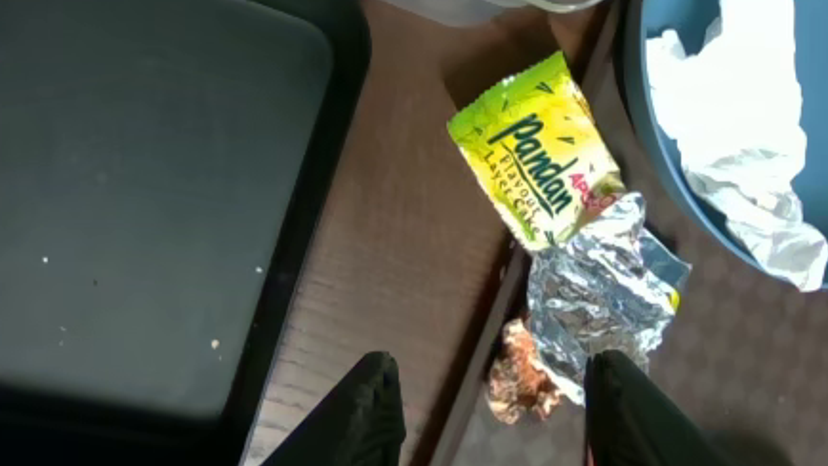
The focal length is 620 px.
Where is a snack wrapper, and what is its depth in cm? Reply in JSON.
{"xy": [538, 172], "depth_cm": 24.8}
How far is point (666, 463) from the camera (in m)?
0.061
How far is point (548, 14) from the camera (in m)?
0.274
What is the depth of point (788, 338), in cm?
31.7
